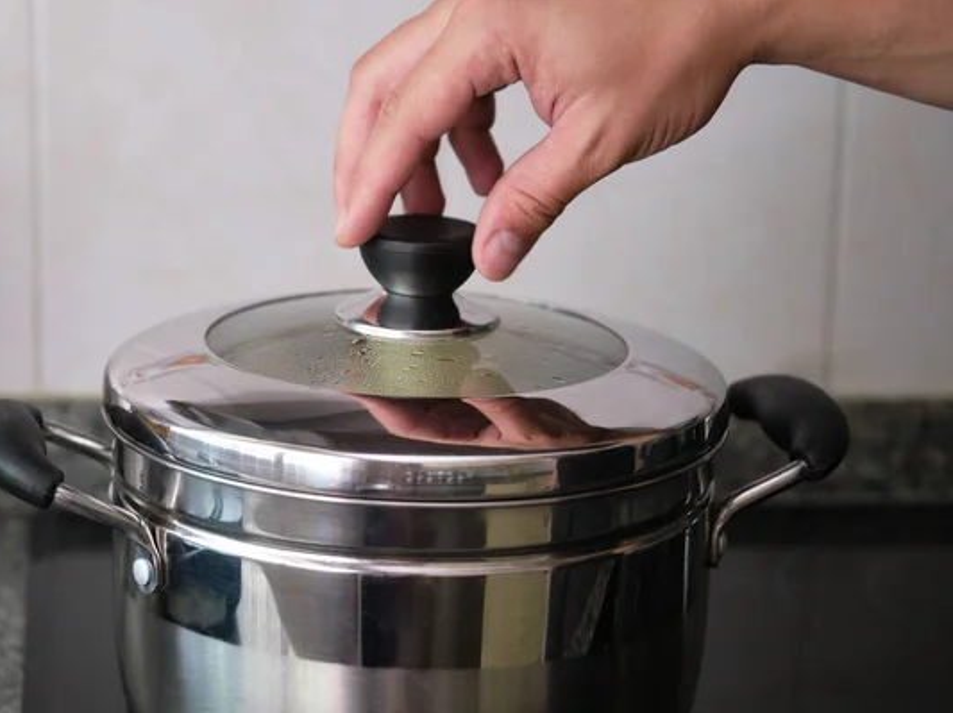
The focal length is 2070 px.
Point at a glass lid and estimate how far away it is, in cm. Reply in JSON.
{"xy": [415, 386], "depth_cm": 82.0}
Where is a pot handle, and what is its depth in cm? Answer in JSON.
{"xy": [43, 479], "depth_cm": 81.7}
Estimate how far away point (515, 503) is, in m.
0.766
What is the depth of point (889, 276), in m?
1.179
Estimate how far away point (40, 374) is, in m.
1.144
